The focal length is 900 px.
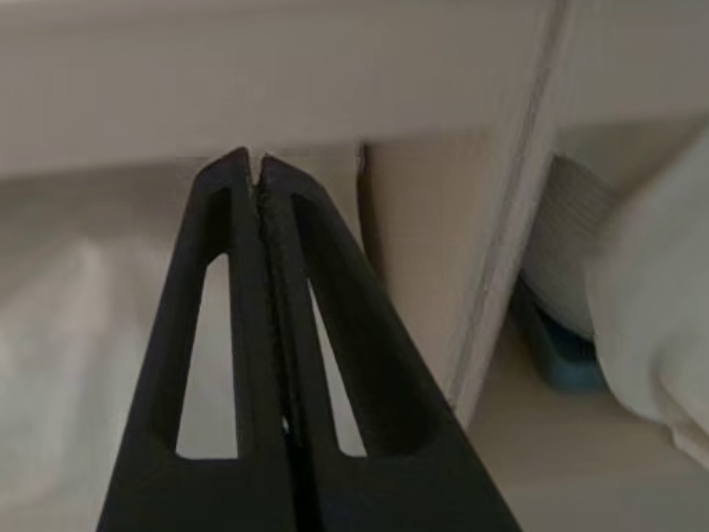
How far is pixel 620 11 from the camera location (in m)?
0.46

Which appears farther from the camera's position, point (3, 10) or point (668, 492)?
point (668, 492)

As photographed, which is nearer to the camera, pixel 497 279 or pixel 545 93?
pixel 545 93

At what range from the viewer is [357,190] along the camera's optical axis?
0.78 m

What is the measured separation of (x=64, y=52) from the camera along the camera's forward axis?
38.8 centimetres

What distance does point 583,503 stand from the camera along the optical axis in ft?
2.75

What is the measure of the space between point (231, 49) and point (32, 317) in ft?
1.06

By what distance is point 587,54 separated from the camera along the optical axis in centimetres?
47.4

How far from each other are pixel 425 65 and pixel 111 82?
6.01 inches

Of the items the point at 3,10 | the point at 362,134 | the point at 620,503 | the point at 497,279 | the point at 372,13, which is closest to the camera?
the point at 3,10

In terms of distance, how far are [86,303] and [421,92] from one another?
31.5 cm

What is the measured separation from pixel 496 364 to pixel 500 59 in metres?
0.47

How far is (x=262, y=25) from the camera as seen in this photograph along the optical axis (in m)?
0.41

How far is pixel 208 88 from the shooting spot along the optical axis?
1.392 feet

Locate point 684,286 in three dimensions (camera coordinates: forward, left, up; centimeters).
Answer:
(77.3, -25.3, -1.5)

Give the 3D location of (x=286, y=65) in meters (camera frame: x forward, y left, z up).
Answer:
(0.428, 0.033, 0.095)

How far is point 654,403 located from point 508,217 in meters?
0.36

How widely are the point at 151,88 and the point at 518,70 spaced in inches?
7.23

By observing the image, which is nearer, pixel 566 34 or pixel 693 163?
pixel 566 34

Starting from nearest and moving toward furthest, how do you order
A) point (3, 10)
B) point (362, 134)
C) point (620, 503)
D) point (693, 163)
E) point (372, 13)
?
point (3, 10) → point (372, 13) → point (362, 134) → point (693, 163) → point (620, 503)

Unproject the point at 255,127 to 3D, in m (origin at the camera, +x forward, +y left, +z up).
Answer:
(0.451, 0.050, 0.070)

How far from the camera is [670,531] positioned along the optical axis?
0.92m

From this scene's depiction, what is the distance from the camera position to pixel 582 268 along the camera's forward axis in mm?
792
